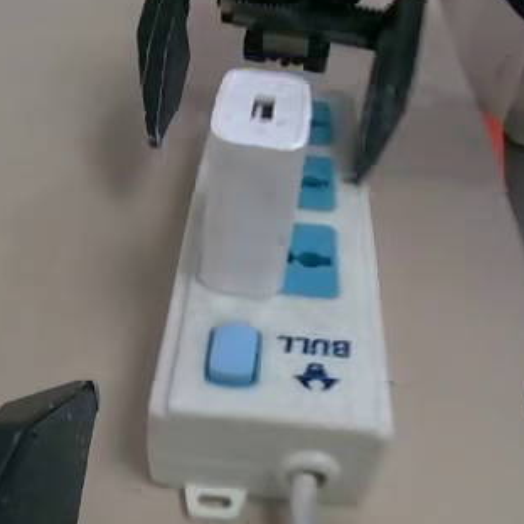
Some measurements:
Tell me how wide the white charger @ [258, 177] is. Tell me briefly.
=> I'd say 2cm.
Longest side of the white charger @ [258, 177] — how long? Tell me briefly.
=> I'd guess 5cm.
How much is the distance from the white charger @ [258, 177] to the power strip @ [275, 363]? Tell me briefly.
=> Looks like 4cm.
